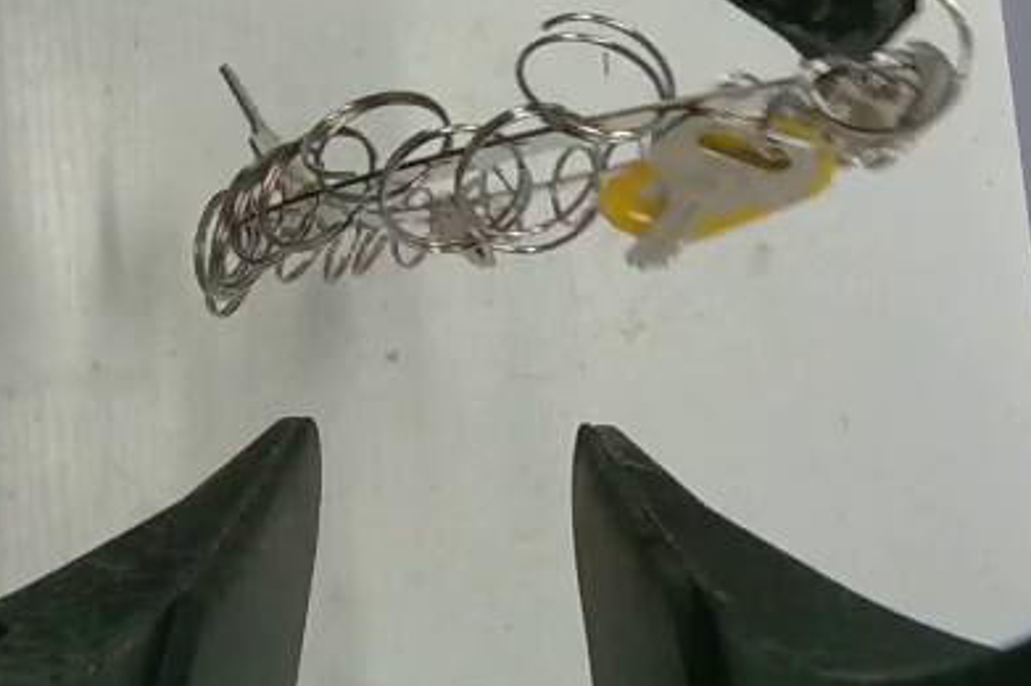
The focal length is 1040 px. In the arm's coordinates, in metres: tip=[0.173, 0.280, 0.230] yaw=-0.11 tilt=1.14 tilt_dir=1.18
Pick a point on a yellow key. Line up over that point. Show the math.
Yellow key: pixel (726, 178)
Going straight down, the gripper lands at: (82, 480)
Offset right in the image ≈ 0.037 m
Offset up in the image ≈ 0.040 m
Image right, in the arm's axes = (cos(yaw), sin(yaw)) = (cos(-0.11), sin(-0.11)) = (0.994, -0.110)
Image up, in the arm's axes = (-sin(yaw), cos(yaw)) = (0.110, 0.994)
Move = offset right · image right + offset up · image up = 0.037 · (0.994, -0.110) + 0.040 · (0.110, 0.994) = (0.041, 0.036) m
Target = tip + move = (0.173, 0.280) + (0.041, 0.036) = (0.214, 0.316) m
Distance to move = √(0.041² + 0.036²) = 0.055 m
Lined up before the move (within 0.02 m)? 0.055 ≥ 0.02, so no
